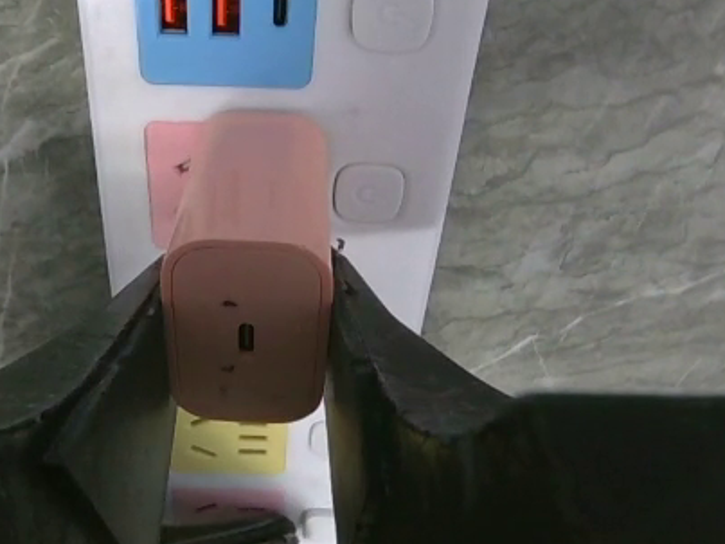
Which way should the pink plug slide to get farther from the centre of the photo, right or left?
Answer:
left
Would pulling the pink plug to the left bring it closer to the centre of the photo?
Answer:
no
